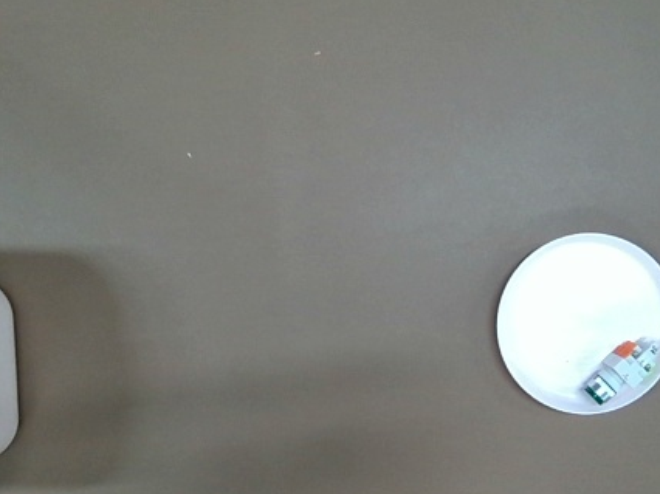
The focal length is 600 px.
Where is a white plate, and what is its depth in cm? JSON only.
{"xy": [589, 293], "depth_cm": 61.7}
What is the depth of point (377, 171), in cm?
61.5
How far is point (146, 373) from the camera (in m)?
0.638
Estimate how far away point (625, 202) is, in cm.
61.2
